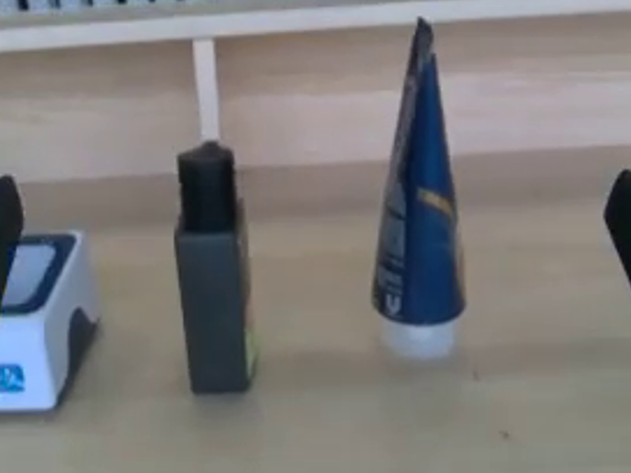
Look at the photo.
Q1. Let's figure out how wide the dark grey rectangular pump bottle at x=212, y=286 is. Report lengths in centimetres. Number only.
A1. 3.7

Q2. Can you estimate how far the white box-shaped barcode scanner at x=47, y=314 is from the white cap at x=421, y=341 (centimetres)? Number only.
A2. 21.2

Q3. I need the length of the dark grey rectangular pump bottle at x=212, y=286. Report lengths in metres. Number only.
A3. 0.141

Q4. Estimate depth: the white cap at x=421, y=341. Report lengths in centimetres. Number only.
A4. 43.8

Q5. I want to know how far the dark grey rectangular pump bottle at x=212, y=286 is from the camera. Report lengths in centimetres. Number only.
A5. 39.9

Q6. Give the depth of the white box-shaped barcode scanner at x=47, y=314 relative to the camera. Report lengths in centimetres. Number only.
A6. 41.6

